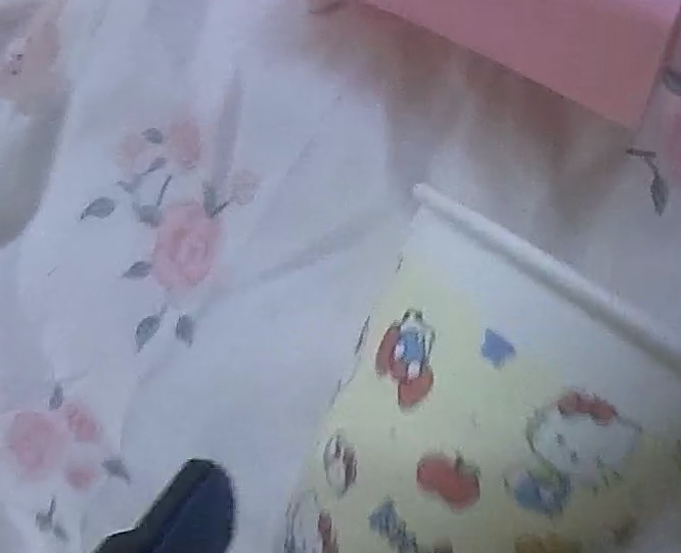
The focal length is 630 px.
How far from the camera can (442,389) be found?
0.263 feet

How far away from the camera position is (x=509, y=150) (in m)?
0.136

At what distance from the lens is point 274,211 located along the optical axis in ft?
0.490

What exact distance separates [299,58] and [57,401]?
0.112 metres

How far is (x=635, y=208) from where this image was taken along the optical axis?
129mm

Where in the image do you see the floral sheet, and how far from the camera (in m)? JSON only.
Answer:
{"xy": [23, 271], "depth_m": 0.173}

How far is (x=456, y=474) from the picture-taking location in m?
0.078

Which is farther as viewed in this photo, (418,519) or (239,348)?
(239,348)

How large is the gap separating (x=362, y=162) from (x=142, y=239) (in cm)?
6.2

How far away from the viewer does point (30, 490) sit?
0.158m

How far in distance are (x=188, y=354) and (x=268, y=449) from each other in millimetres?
31

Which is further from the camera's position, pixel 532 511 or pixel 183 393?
pixel 183 393

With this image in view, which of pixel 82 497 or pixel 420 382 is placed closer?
pixel 420 382

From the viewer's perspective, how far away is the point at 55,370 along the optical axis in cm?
16.5

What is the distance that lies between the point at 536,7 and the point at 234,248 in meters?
0.089

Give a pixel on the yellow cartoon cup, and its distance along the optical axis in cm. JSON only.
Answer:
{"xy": [503, 445], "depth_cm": 7.6}

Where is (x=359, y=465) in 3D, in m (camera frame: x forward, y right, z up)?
(0.089, 0.002, -0.027)

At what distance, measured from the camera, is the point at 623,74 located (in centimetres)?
9.7

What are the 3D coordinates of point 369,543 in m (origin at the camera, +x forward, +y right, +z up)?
(0.085, 0.003, -0.038)
